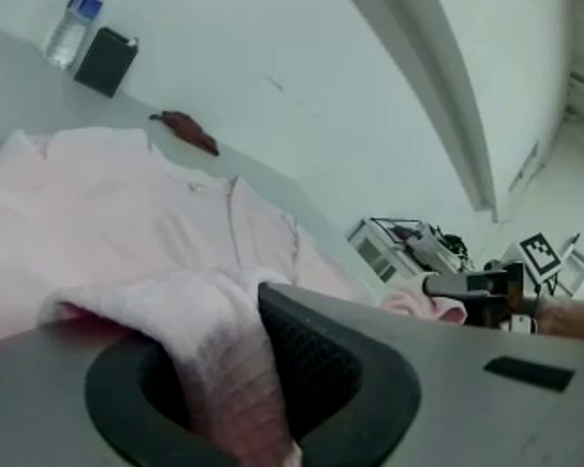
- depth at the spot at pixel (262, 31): 0.53 meters
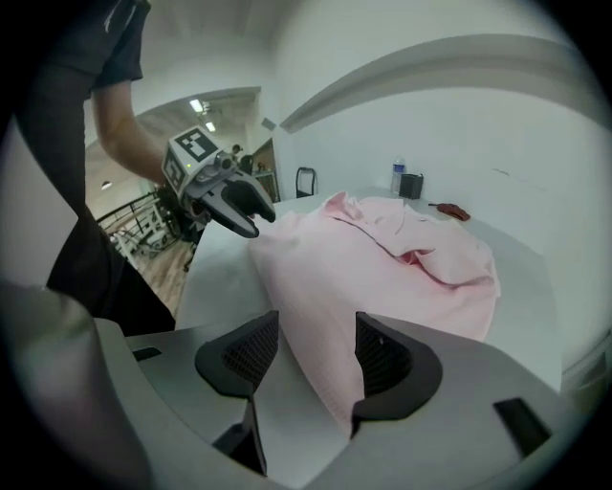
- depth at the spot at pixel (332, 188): 1.35 meters
